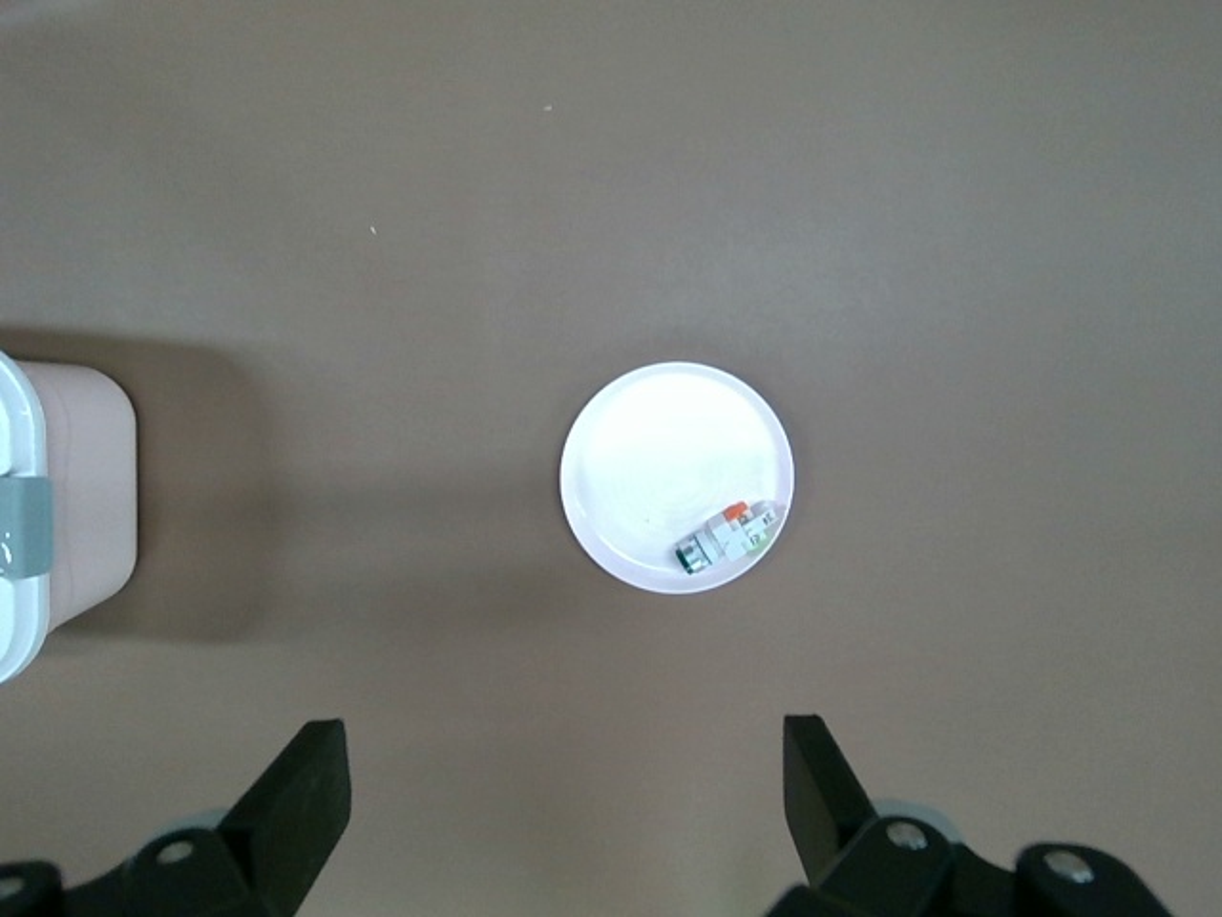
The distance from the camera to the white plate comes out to 0.595 m.
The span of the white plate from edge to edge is 0.185 m.
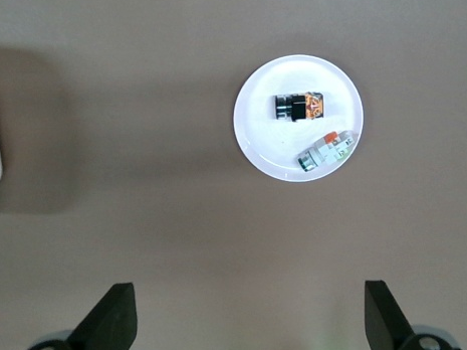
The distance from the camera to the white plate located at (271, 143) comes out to 0.579 m.
